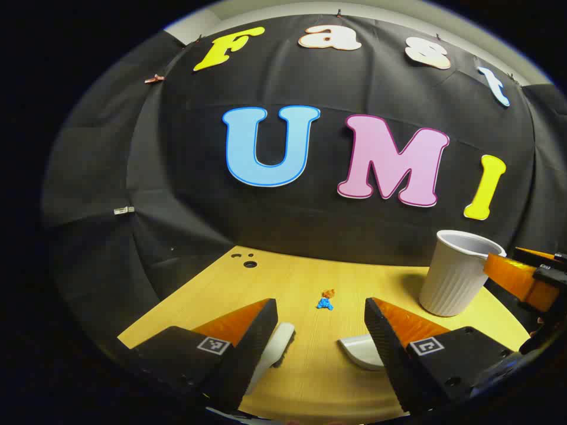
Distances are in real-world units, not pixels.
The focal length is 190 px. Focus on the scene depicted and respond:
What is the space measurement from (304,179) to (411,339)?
21.90 inches

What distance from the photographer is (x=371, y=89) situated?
399mm

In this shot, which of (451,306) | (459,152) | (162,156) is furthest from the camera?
(162,156)

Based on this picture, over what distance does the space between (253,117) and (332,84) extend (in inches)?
10.47

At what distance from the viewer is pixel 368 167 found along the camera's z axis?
1.662 ft

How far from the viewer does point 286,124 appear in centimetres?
51.1

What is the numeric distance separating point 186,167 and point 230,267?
1.511ft

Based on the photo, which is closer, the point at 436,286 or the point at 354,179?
the point at 436,286

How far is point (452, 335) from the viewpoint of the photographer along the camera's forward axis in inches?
1.87

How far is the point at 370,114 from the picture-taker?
1.428ft

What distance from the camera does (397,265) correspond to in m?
0.635

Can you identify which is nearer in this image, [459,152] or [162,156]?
[459,152]

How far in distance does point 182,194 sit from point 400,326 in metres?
0.822

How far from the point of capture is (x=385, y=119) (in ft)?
1.406

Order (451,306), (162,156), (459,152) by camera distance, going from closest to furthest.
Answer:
(451,306) → (459,152) → (162,156)

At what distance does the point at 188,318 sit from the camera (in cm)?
37.8

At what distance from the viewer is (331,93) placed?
0.438 m

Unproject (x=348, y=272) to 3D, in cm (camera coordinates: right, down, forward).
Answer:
(23.2, 25.1, 62.7)

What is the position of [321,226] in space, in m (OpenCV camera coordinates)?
(0.131, 0.057, 0.640)

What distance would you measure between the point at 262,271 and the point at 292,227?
21.0 centimetres

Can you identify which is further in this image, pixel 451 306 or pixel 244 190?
pixel 244 190

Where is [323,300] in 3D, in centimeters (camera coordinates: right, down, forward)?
(10.5, 28.5, 47.4)
